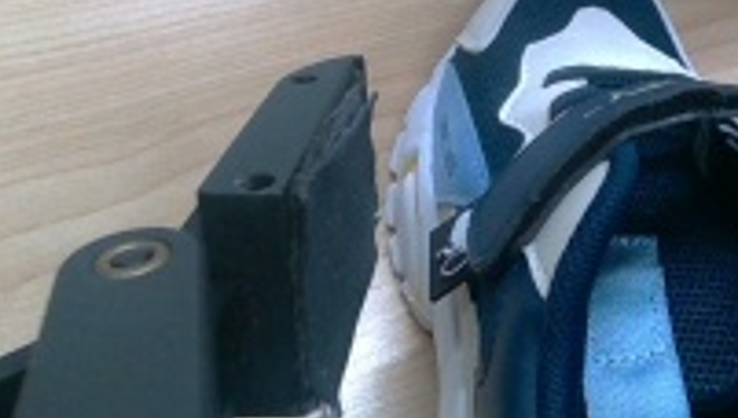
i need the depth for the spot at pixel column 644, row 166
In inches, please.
5.9
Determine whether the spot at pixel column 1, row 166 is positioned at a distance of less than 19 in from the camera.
Yes
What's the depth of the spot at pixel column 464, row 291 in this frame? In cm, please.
17.1
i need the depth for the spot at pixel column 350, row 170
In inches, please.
3.8
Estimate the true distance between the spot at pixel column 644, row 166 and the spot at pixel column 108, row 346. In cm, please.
11.2
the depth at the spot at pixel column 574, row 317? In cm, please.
13.3
